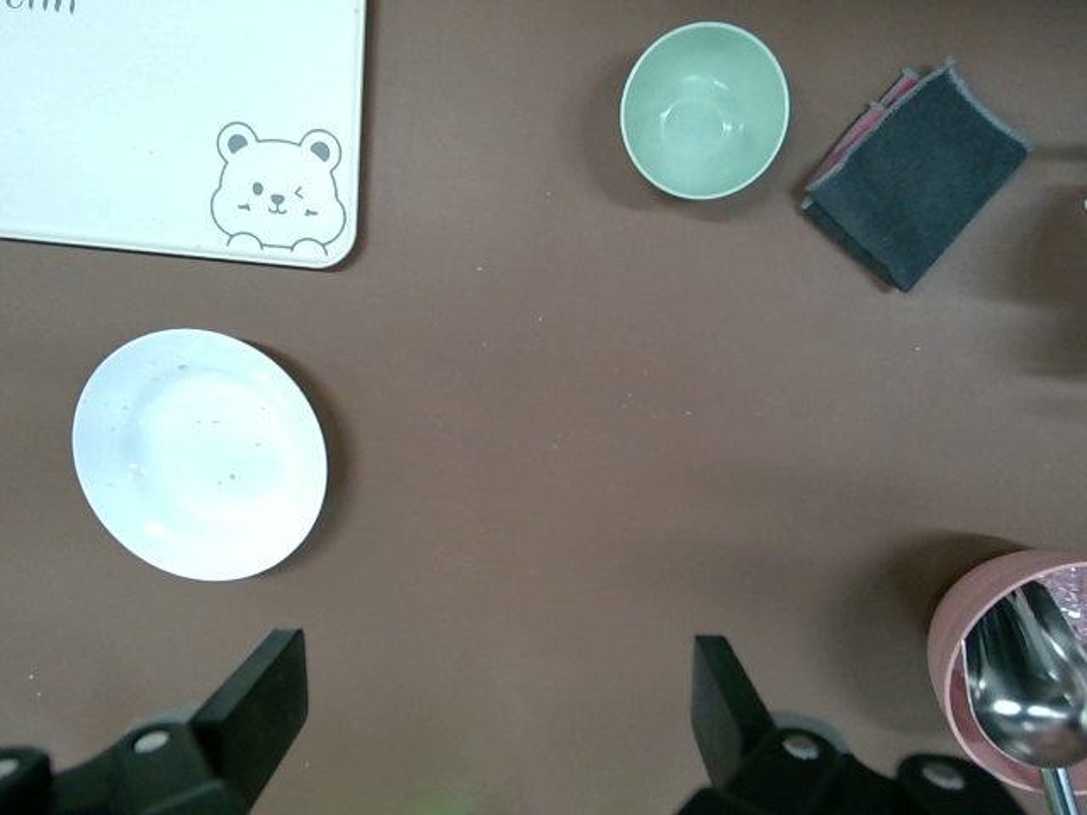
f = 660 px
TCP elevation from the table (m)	0.413
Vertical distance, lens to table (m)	0.562
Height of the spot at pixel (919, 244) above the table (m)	0.016
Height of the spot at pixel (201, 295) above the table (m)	0.000
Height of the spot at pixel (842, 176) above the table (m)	0.023
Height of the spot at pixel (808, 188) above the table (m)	0.020
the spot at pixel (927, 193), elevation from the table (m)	0.015
